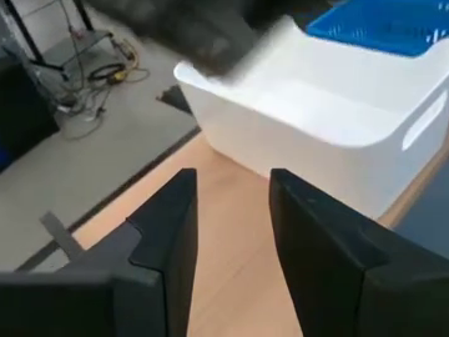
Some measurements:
How close are the fingertips to the white basket at (331, 111), distance-wise? Give it in mm. Answer in JSON.
Answer: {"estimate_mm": 293}
The blue basket at (394, 20): still ahead of the fingertips after they advance 800 mm in the direction they face? Answer in JSON.
Answer: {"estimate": false}
is the gripper right of the blue basket at (394, 20)
Answer in JSON.
Answer: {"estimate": false}
